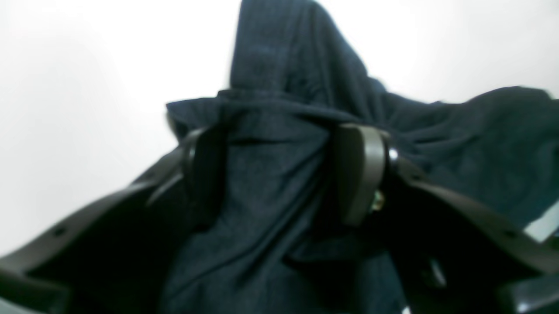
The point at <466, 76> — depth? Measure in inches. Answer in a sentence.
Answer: It's 6.8 inches away.
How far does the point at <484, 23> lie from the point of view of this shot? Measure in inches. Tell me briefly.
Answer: Estimated at 6.9 inches.
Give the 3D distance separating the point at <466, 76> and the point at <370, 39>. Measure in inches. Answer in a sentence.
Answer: I get 3.5 inches.
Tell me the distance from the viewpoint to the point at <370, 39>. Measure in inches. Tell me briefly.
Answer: Close to 5.6 inches.
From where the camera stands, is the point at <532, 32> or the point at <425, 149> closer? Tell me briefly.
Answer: the point at <425, 149>
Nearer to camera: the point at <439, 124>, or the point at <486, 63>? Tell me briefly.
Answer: Looks like the point at <439, 124>.
